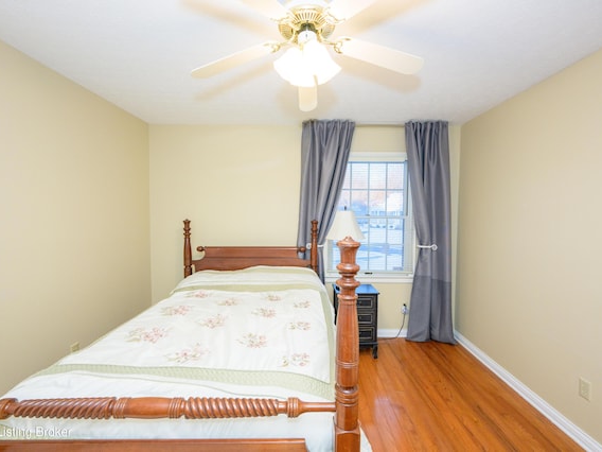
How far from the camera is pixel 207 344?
150 cm

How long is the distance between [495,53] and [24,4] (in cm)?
260

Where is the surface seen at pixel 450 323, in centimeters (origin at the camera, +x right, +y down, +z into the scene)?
(161, 105, 316)

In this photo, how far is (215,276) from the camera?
9.09 feet

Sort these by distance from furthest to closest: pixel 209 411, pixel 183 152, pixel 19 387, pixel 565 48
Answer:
pixel 183 152, pixel 565 48, pixel 19 387, pixel 209 411

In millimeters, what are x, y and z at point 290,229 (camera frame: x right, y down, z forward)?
(-121, 42, 3295)

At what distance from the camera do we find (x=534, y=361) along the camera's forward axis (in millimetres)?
2247

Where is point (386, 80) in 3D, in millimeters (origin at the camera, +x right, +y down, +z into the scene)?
(634, -1091, 2176)

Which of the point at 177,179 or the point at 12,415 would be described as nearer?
the point at 12,415

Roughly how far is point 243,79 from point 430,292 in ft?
9.14

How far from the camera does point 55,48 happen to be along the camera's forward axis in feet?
5.72

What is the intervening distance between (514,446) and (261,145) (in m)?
3.19

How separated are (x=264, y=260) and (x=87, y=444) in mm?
2248

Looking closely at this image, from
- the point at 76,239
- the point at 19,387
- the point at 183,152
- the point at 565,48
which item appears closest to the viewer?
the point at 19,387

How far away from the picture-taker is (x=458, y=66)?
1982 mm

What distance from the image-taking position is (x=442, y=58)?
189 centimetres

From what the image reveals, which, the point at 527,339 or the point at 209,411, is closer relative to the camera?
the point at 209,411

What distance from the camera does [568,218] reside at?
2.00 m

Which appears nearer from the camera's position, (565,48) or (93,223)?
(565,48)

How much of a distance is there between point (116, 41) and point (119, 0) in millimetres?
414

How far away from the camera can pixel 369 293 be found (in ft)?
9.51

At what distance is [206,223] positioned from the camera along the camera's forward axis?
3.26 metres

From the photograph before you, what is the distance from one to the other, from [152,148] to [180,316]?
7.18 feet
